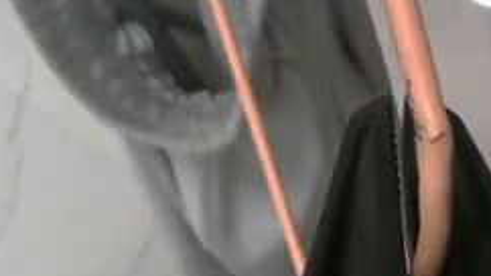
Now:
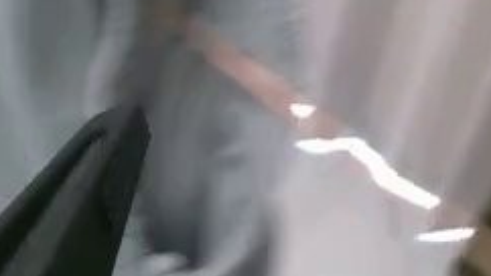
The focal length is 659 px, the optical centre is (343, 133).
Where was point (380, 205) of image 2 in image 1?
[482, 23]
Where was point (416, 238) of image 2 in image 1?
out of view
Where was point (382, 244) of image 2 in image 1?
[490, 65]
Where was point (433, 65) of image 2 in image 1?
out of view
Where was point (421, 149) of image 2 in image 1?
out of view
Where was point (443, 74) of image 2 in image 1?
out of view
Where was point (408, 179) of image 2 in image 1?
out of view
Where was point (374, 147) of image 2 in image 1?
out of view
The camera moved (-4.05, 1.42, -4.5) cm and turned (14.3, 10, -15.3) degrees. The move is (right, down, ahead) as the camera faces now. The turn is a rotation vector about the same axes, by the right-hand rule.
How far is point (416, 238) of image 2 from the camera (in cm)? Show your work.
Same point in image 1: out of view, so can't triangulate
Estimated depth ~ 159.9 cm
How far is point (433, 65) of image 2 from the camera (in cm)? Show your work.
Same point in image 1: out of view, so can't triangulate
Estimated depth ~ 150.9 cm
